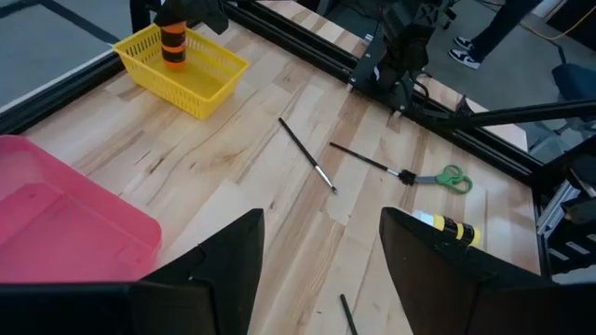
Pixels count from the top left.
please estimate depth for the orange bottle at (172, 42)
Measure in inches. Leave out the unit.
16.6
Give me the range from the camera to the surface at (180, 149). Measure in inches. Leave out the unit.
16.1
distance camera the surface at (135, 46)
Measure in inches. Leave out the unit.
16.9
